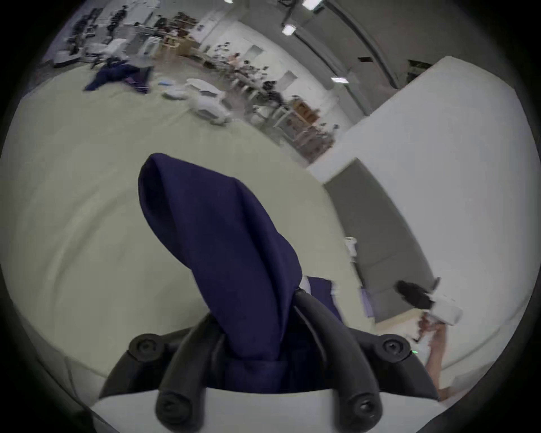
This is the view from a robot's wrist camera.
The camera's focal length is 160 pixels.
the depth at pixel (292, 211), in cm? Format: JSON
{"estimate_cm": 61.7}
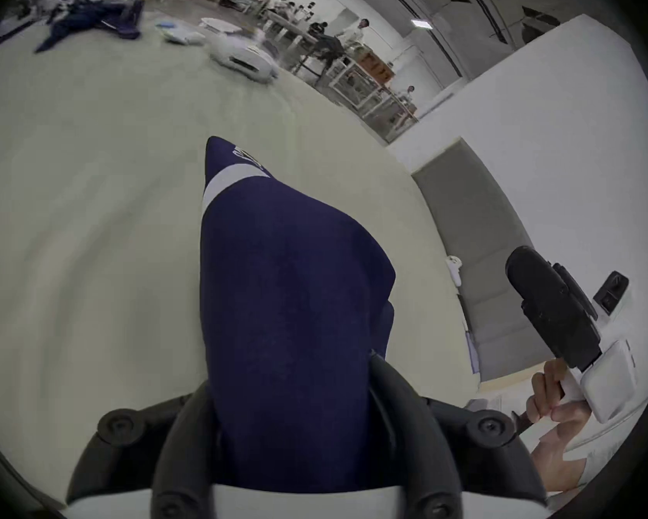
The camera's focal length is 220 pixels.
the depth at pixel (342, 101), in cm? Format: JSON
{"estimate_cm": 314.2}
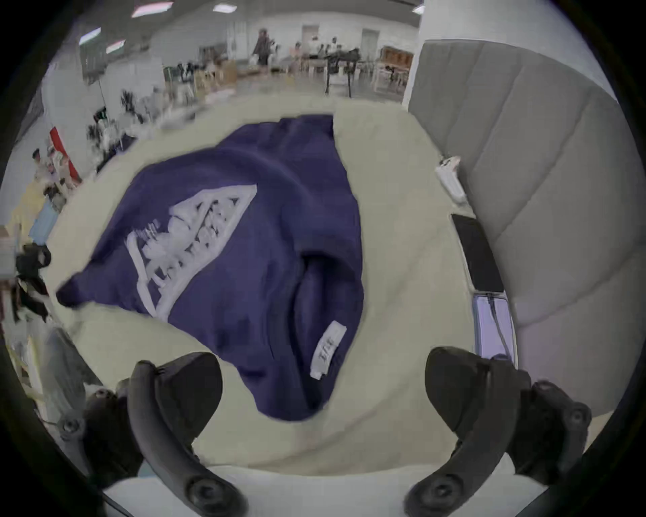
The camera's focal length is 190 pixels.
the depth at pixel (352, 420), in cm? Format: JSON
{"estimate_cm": 14.7}
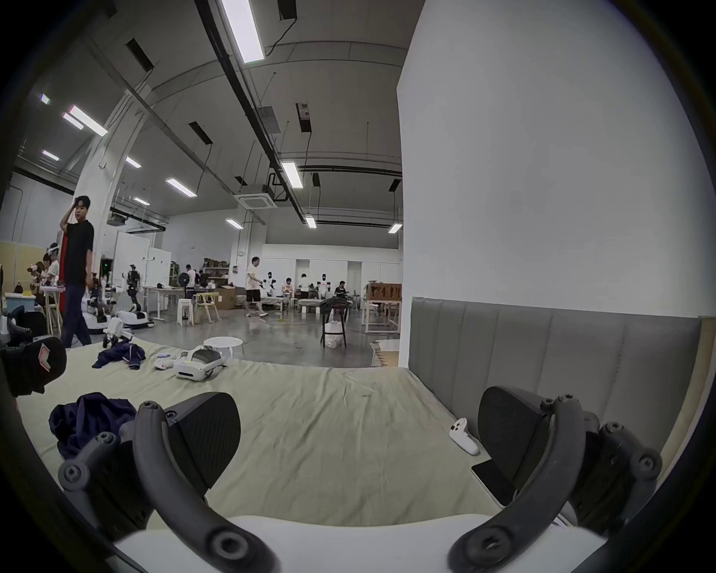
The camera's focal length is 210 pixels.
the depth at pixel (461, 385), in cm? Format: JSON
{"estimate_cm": 54.4}
